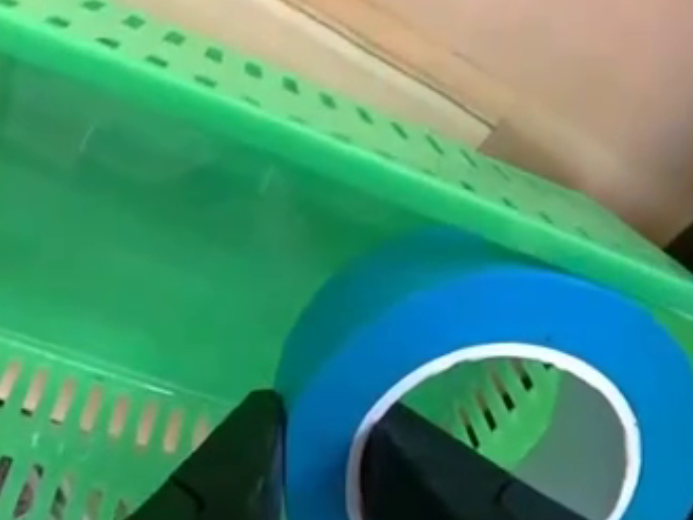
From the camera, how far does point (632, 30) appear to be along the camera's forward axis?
127 mm

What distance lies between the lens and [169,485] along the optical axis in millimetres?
70

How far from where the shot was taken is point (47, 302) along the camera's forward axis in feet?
0.498

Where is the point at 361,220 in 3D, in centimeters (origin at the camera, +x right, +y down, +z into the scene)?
(0.2, -0.8, 14.2)

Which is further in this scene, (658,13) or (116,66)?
(658,13)

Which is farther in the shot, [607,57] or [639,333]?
[607,57]

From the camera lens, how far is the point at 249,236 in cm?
14.4

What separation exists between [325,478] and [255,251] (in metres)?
0.064

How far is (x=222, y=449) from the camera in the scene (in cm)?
8.0

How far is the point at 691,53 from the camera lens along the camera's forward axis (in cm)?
13.0

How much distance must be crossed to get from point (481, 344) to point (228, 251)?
0.070m

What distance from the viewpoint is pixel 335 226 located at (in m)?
0.143

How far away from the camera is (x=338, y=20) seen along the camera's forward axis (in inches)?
4.87

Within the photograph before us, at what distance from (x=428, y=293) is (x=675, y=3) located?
0.074 metres

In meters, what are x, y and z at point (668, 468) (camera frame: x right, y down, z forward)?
(0.047, 0.031, 0.106)

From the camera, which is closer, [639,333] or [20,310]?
[639,333]

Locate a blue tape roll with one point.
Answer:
[500,426]

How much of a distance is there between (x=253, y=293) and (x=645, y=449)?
8.3cm
